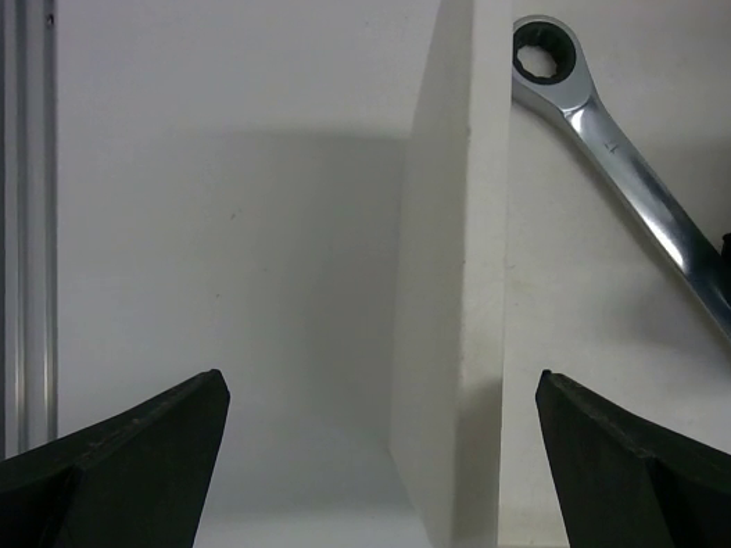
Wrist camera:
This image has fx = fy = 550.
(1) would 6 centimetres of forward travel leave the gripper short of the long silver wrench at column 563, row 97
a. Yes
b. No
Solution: a. Yes
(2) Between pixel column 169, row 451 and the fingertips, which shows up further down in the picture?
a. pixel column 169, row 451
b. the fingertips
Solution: a. pixel column 169, row 451
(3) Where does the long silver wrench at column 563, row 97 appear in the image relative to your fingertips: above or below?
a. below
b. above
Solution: b. above
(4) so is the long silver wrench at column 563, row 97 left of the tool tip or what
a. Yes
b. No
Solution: b. No
